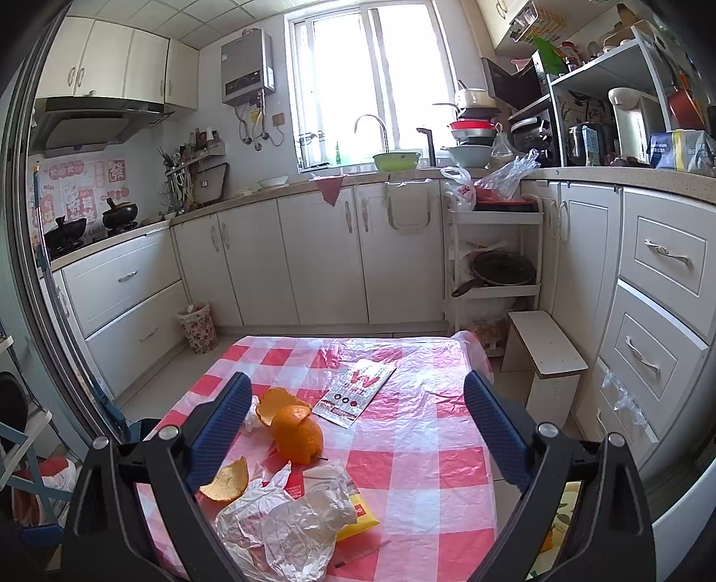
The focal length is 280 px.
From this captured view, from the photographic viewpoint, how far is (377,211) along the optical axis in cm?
114.2

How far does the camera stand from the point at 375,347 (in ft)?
1.724

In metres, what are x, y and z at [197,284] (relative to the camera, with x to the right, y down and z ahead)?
(-0.961, -0.097, 1.454)

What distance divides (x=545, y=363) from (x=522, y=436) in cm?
74.2

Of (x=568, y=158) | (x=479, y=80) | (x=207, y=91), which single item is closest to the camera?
(x=568, y=158)

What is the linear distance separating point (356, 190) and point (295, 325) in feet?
2.538

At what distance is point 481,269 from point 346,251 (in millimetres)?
597

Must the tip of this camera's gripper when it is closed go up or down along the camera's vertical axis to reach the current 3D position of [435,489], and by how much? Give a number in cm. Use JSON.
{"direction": "down", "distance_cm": 16.9}

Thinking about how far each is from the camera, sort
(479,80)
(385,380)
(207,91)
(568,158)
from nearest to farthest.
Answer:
(385,380)
(568,158)
(479,80)
(207,91)

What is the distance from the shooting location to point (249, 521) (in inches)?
7.15

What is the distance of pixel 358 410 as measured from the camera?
379mm

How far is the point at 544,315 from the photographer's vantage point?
0.849 m

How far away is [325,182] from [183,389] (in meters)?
1.187

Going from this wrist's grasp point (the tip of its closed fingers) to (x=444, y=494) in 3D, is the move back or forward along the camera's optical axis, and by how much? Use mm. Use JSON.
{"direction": "forward", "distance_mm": 100}

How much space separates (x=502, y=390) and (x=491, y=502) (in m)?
0.806

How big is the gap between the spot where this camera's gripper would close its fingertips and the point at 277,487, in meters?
0.206

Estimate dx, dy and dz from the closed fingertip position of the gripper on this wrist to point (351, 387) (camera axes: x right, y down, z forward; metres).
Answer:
(-0.012, 0.101, 0.293)

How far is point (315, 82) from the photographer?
1451 mm

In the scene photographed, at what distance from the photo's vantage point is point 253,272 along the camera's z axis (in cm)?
137.1

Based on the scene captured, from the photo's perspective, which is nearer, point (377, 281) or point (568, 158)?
point (568, 158)

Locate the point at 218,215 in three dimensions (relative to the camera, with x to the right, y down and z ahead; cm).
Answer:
(-73.5, -44.7, 126.9)

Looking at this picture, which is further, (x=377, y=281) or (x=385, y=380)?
(x=377, y=281)

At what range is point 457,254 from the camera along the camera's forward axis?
3.138 feet

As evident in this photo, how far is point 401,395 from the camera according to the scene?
39.7cm

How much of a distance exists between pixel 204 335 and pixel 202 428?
156.5cm

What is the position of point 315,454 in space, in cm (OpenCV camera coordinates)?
(-5.3, 19.1, 30.1)
